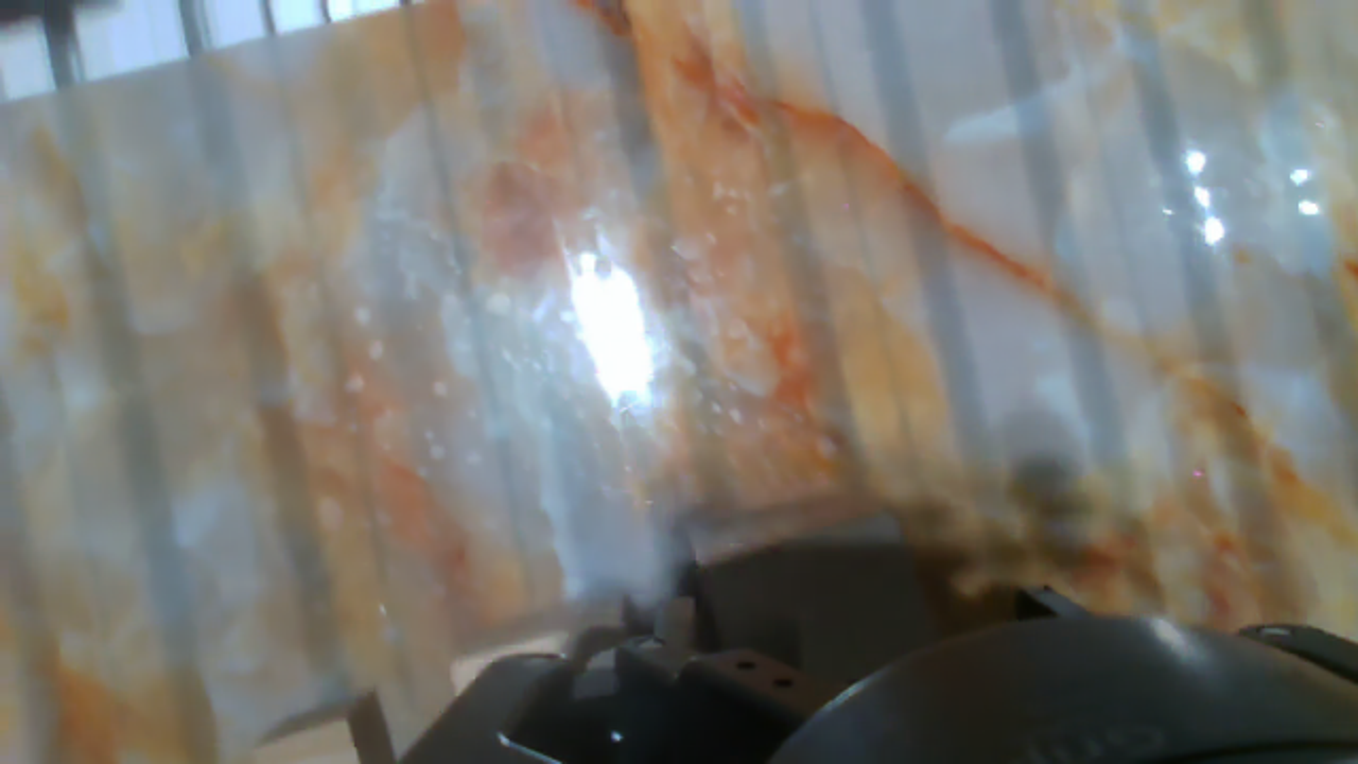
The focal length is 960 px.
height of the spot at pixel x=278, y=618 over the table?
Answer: ~0.0 cm
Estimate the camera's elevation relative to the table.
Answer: ~32.5 cm
